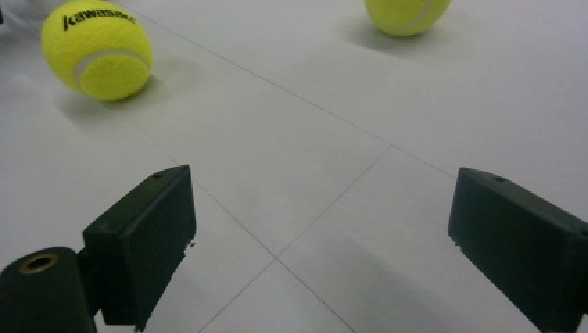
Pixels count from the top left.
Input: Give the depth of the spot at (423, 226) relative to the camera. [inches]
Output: 5.5 in
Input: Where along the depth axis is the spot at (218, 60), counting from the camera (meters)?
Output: 0.256 m
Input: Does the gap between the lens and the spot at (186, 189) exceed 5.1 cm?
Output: Yes
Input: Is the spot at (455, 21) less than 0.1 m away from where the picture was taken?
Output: No
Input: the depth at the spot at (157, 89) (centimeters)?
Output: 23.5 cm
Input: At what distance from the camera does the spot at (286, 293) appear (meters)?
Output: 0.127 m
